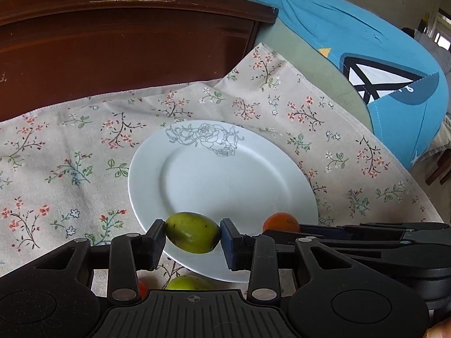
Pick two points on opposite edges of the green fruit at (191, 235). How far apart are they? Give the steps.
Physical size ≈ 2.4 cm
Endpoints: (188, 251), (196, 213)
Size in pixels = √((196 - 188)² + (251 - 213)²) = 39 px
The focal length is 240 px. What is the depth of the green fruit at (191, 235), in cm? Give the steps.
Distance from the camera = focal length × physical size / size in pixels = 240 × 2.4 / 39 = 14.8 cm
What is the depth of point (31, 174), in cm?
20.5
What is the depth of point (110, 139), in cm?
26.3
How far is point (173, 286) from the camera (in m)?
0.154
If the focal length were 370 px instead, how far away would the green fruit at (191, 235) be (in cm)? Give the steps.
Distance from the camera = focal length × physical size / size in pixels = 370 × 2.4 / 39 = 22.8 cm
